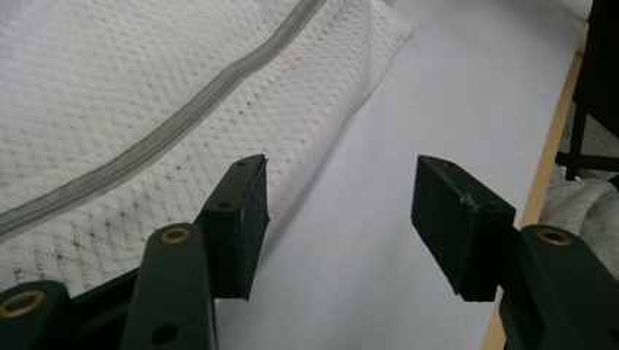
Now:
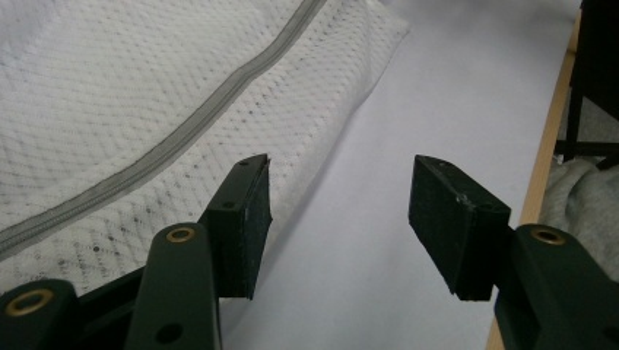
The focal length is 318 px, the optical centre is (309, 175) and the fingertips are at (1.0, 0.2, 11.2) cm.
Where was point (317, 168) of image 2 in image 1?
[309, 175]
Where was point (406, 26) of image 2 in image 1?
[410, 30]
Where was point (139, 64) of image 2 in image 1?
[124, 54]
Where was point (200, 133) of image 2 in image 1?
[186, 132]
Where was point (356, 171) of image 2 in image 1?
[350, 180]
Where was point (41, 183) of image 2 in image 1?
[6, 179]
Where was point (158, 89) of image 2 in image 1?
[143, 82]
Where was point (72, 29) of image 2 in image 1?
[54, 13]
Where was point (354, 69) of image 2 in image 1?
[352, 72]
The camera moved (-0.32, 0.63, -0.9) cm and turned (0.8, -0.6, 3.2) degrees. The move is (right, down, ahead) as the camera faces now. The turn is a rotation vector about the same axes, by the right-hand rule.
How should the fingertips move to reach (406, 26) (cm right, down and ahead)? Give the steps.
Same point in image 1: (410, 30)
Lens distortion: small
Without the rotation = (410, 30) rotated by (-0.8, 0.6, -3.2) degrees = (405, 29)
Parallax in y = 29 − 26 = 3 px, too small to triangulate
Depth ≈ 24.3 cm
Right of the camera = (x − centre x) × depth / focal length = (406 − 309) × 24.3 / 318 = 7.4 cm
Down from the camera = (y − centre y) × depth / focal length = (26 − 175) × 24.3 / 318 = -11.4 cm
From the fingertips = (right, down, depth) − fingertips = (7.4, -11.4, 24.3) − (1.0, 0.2, 11.2) = (6.4, -11.6, 13.1) cm
Between the fingers? no
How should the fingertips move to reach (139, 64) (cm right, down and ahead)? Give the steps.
Same point in image 1: (124, 54)
Lens distortion: small
Without the rotation = (124, 54) rotated by (-0.8, 0.6, -3.2) degrees = (123, 70)
Parallax in x = 123 − 139 = -16 px
Pixels from centre = 123 − 309 = -186 px
Depth = (focal length × move right − pixels from centre × move ahead) / parallax = (318 × (-0.32) − (-186) × (-0.9)) / (-16) = (-101.76 − 167.4) / (-16) = -269.16 / (-16) = 16.8 cm
Right of the camera = (x − centre x) × depth / focal length = (139 − 309) × 16.8 / 318 = -9.0 cm
Down from the camera = (y − centre y) × depth / focal length = (64 − 175) × 16.8 / 318 = -5.9 cm
From the fingertips = (right, down, depth) − fingertips = (-9.0, -5.9, 16.8) − (1.0, 0.2, 11.2) = (-10.0, -6.1, 5.6) cm
Between the fingers? no
